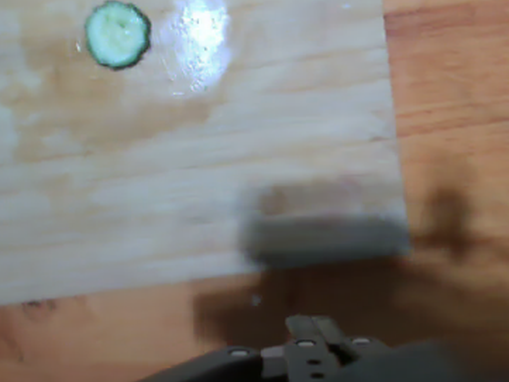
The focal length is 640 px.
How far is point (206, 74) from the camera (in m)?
0.401
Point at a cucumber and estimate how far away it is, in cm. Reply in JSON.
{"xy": [119, 26], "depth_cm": 38.6}
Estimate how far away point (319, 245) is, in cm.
41.3
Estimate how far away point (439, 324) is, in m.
0.427
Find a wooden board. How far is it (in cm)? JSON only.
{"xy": [85, 172], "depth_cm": 41.4}
